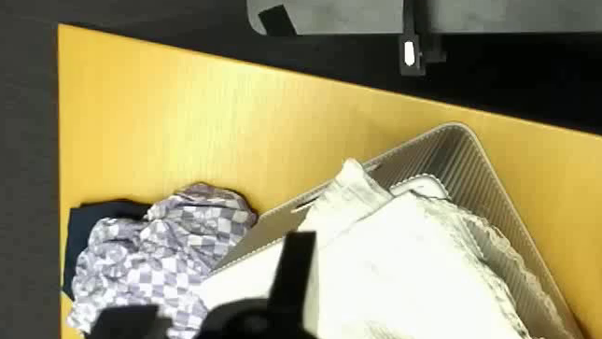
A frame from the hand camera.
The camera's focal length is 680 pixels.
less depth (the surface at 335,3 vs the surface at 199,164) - the surface at 335,3
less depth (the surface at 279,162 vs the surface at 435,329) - the surface at 435,329
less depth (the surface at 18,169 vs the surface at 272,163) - the surface at 272,163
